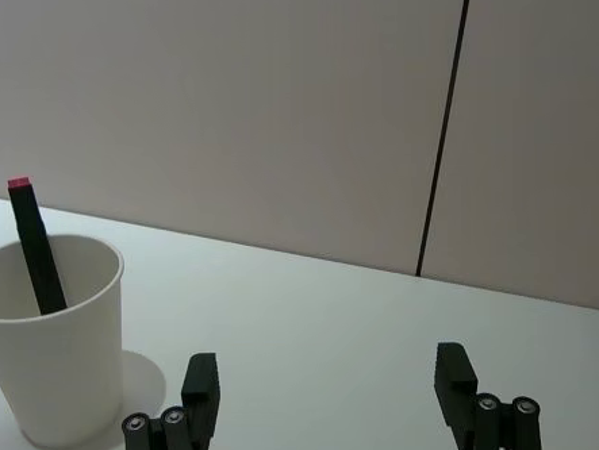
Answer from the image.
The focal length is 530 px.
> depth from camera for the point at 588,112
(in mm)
approx. 407 mm
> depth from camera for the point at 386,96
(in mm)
approx. 446 mm
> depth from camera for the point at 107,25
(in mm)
approx. 483 mm
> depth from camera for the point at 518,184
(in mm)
approx. 451 mm
